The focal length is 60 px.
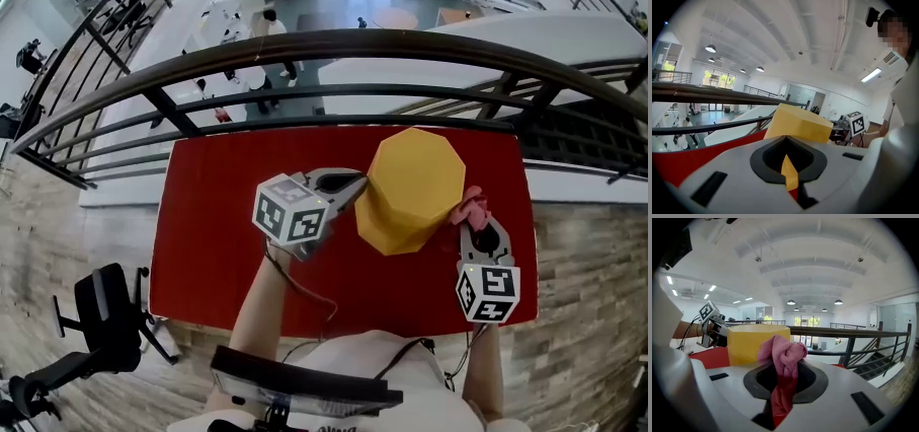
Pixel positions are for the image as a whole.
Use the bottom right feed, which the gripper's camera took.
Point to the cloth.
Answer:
(782, 353)

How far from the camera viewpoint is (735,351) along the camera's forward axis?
2.46 inches

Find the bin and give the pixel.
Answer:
[756, 343]
